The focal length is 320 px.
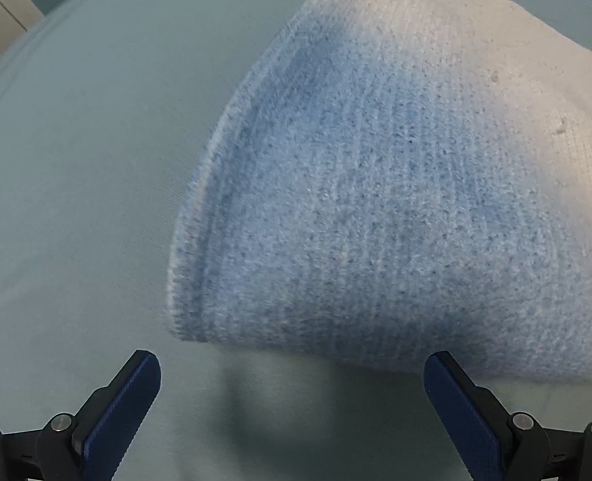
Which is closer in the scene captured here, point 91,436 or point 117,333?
point 91,436

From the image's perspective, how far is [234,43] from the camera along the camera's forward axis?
10.33 inches

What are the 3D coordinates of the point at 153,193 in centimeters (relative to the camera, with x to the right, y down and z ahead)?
(-10.9, -3.7, 22.5)

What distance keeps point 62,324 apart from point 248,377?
171mm

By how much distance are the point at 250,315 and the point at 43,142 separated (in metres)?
0.34

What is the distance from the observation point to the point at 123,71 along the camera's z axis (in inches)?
11.05

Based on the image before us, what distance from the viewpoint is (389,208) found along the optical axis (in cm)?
13.8

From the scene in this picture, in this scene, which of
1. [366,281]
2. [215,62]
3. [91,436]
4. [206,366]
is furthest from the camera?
[215,62]

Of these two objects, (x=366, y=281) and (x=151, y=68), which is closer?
(x=366, y=281)

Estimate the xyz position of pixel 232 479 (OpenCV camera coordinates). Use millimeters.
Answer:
(-41, 154, 161)

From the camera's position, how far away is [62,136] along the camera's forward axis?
0.882ft

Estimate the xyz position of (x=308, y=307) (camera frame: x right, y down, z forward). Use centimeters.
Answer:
(0.6, 2.9, 13.6)

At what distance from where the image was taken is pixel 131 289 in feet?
0.68

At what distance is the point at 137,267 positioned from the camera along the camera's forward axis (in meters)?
0.21

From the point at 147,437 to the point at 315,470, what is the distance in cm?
11.9

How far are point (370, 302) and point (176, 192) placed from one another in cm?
16.2

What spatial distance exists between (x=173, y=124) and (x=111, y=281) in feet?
0.45

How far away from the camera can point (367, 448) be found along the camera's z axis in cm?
15.8

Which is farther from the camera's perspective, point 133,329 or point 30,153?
point 30,153

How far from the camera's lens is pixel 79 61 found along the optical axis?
0.31m

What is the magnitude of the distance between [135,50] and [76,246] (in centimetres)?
23.9

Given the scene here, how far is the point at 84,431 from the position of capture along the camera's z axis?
0.06 metres

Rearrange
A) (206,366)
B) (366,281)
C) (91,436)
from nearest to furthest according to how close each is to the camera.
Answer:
(91,436) < (366,281) < (206,366)
